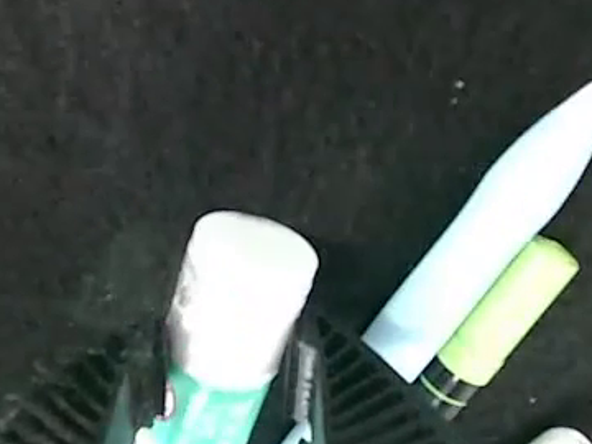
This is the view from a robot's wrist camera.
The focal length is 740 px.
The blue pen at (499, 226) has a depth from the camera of 12 cm.
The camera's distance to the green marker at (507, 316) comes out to 13 cm.
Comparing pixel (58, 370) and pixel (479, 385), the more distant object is pixel (479, 385).
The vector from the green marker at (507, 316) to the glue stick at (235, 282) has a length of 5 cm.
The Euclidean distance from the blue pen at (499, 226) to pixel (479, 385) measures 3 cm.
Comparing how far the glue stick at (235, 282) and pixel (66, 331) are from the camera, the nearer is the glue stick at (235, 282).
